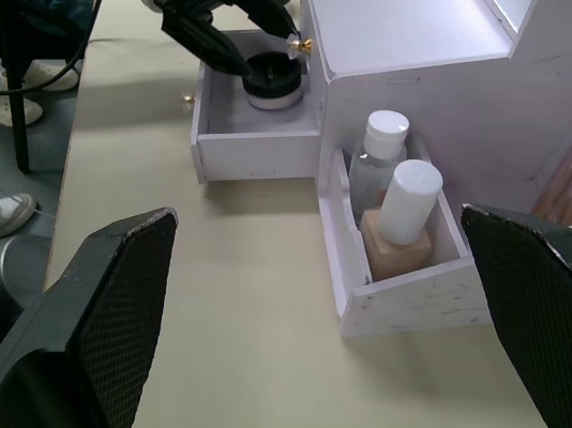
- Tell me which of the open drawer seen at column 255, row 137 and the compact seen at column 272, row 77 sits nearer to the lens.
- The open drawer
